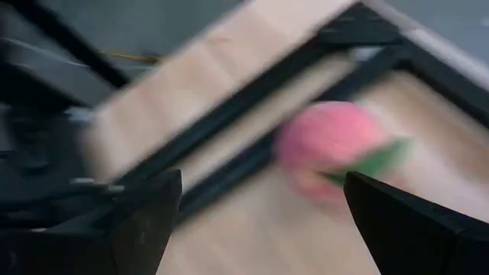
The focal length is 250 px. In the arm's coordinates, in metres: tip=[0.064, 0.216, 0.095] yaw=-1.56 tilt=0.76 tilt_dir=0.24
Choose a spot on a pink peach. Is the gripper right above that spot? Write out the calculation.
Pink peach: pixel (328, 149)
Where the gripper would land: (286, 209)
Gap right in the image ~ 0.033 m
Gap up in the image ~ 0.032 m
Image right, in the arm's axes = (cos(yaw), sin(yaw)) = (cos(-1.56), sin(-1.56)) = (0.011, -1.000)
Image up, in the arm's axes = (-sin(yaw), cos(yaw)) = (1.000, 0.011)
Move = gap right * image right + gap up * image up = 0.033 * (0.011, -1.000) + 0.032 * (1.000, 0.011) = (0.032, -0.033) m
Goal = tip + move = (0.064, 0.216) + (0.032, -0.033) = (0.096, 0.183) m
Distance to move = sqrt(0.032**2 + (-0.033)**2) = 0.046 m
Lined up (within 0.02 m)? 0.046 >= 0.02, so no
